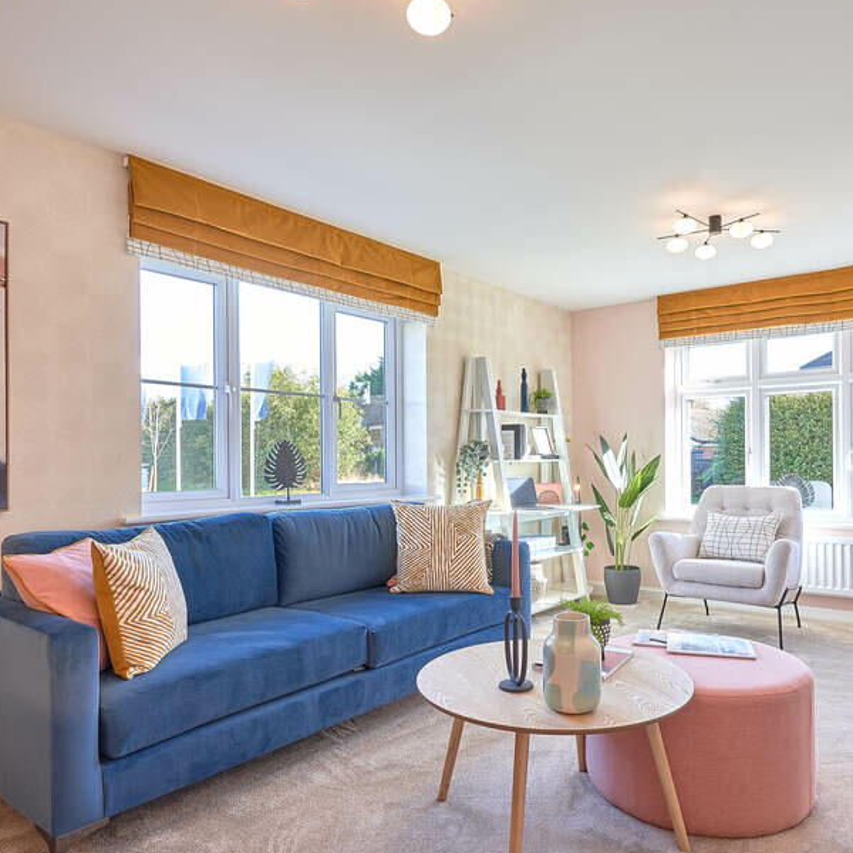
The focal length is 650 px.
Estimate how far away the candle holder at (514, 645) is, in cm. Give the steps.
Endpoints: (516, 598), (516, 693)
Real size ≈ 28.4 cm
Size in the image = 693 - 598 = 95 px
Distance = focal length · real size / size in the image = 650 · 28.4 / 95 = 194.3 cm
